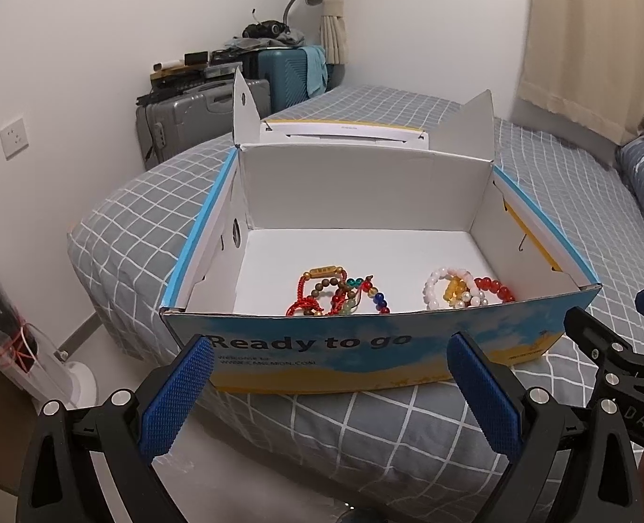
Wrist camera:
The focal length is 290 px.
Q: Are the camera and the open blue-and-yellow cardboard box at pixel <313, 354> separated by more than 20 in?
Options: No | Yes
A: No
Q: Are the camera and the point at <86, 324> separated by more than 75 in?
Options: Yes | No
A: No
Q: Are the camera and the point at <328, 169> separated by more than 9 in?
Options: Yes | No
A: Yes
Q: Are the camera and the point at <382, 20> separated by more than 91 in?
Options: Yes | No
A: No
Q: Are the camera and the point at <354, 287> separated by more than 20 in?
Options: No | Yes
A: No
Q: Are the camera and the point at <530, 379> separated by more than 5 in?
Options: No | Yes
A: Yes
